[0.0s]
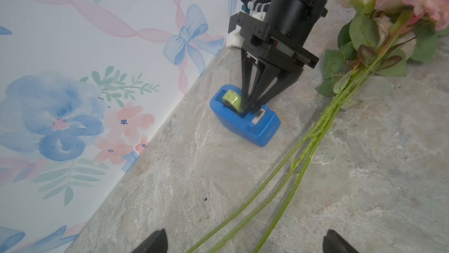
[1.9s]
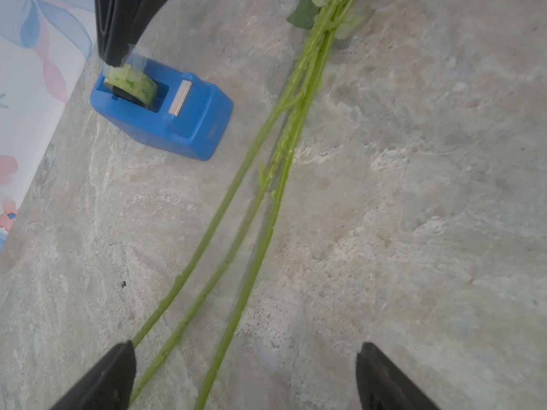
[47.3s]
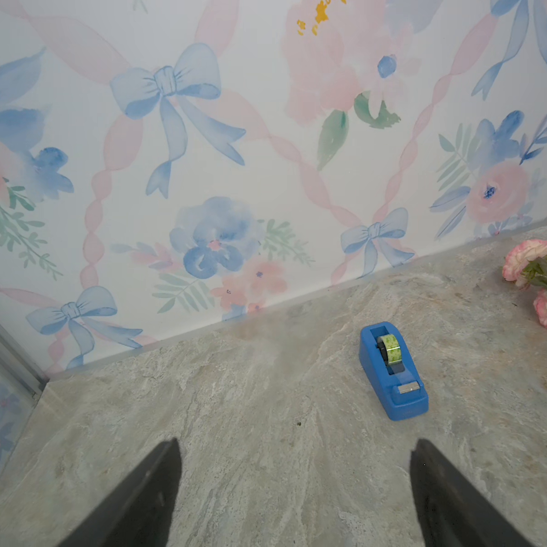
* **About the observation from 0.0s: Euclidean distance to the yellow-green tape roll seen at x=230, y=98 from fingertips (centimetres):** 20.5
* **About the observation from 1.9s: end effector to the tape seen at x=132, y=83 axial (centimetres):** 15.9
